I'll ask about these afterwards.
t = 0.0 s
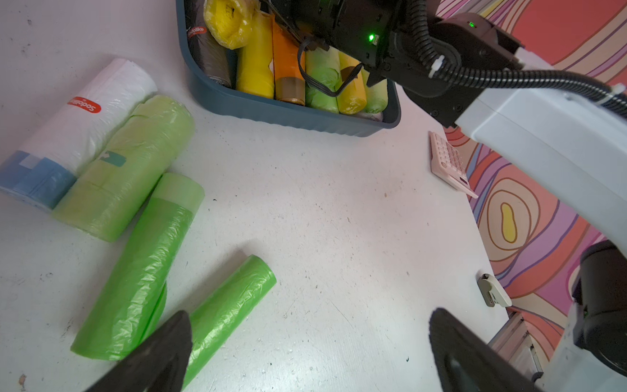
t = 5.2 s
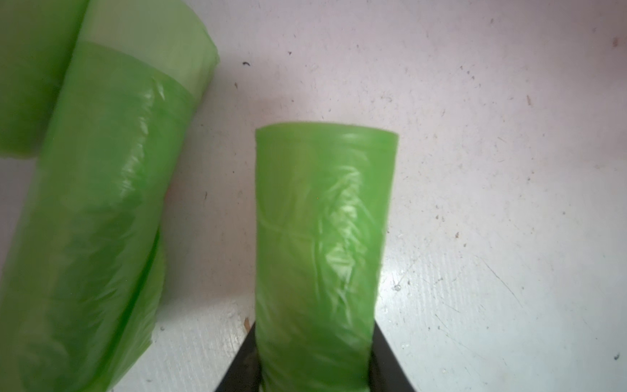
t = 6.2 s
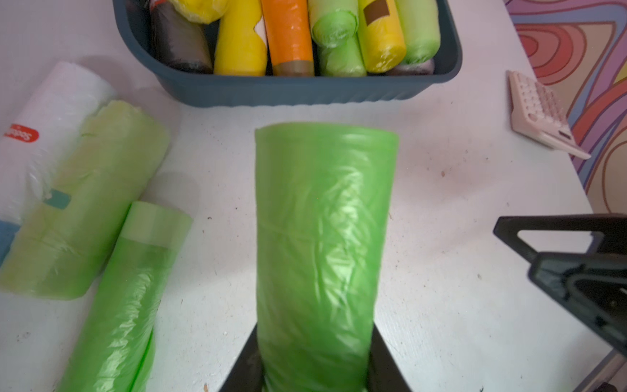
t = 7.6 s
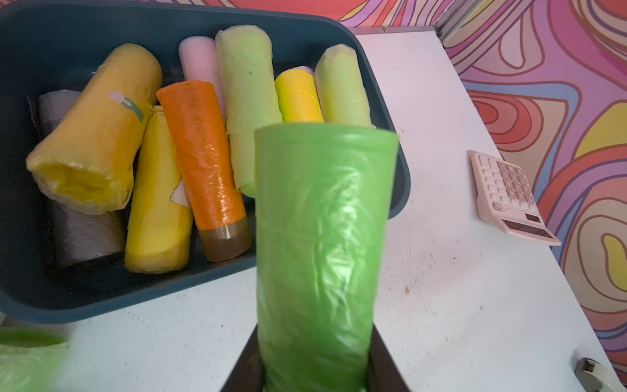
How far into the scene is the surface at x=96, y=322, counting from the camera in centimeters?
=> 20.8cm
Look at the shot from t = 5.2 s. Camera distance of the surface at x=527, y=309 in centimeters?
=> 18.9cm
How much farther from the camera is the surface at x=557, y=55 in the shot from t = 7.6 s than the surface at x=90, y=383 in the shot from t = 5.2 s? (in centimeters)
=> 31.9cm
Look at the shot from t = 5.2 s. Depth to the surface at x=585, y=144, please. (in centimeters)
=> 19.8cm
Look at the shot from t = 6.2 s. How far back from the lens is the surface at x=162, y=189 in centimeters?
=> 22.1cm
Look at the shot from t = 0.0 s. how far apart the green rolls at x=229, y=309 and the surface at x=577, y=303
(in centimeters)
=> 35.4cm
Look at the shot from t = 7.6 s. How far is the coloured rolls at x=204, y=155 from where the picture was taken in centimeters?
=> 20.7cm
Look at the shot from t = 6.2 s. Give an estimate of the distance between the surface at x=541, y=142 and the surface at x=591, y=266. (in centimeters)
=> 41.6cm
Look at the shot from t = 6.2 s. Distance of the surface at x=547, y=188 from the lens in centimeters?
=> 41.5cm
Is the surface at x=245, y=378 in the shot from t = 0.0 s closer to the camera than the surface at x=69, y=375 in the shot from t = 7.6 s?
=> no
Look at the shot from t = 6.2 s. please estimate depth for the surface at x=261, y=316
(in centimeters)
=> 6.8cm
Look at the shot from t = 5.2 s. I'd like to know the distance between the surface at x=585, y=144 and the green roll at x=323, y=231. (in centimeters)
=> 26.1cm
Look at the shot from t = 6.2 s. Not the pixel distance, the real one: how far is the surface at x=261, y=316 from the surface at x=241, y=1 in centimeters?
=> 27.4cm
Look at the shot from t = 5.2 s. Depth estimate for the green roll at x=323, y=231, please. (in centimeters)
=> 6.0cm
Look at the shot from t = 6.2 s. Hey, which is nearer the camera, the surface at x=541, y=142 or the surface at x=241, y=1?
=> the surface at x=241, y=1
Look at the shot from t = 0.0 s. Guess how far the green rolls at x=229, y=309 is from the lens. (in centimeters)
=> 23.0cm
